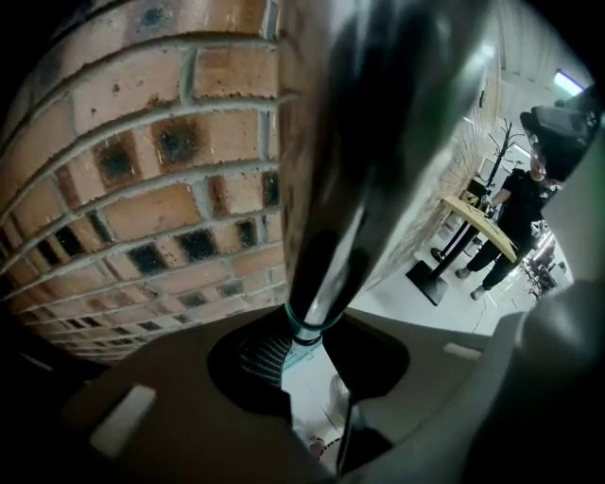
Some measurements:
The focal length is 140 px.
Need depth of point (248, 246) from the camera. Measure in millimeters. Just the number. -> 204
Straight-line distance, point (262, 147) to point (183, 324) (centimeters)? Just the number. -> 38.9
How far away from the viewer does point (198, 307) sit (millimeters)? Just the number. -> 230
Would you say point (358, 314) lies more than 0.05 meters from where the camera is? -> Yes.
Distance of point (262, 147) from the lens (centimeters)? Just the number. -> 12.9
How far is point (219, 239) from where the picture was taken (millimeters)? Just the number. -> 171
